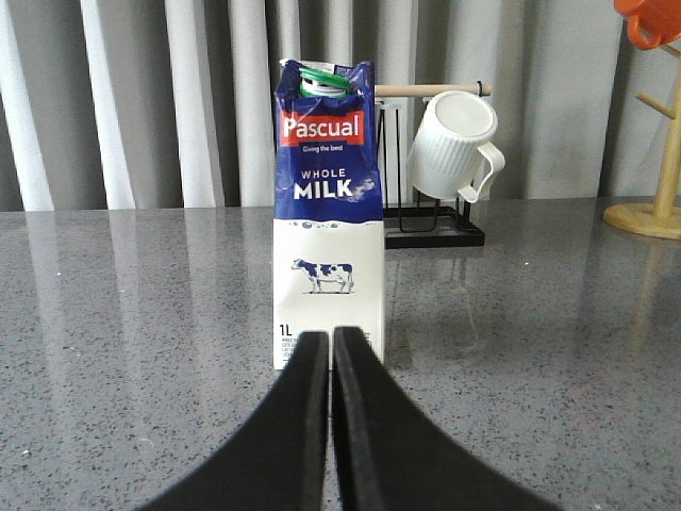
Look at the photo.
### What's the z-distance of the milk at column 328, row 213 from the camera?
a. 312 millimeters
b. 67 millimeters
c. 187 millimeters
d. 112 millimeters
a

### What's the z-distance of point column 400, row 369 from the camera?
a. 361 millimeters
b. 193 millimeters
a

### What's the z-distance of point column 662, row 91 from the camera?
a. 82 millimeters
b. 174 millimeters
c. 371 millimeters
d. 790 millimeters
d

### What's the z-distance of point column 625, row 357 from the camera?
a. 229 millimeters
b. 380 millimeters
b

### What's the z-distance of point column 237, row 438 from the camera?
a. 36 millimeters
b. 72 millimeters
b

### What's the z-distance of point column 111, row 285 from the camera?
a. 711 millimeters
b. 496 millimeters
b

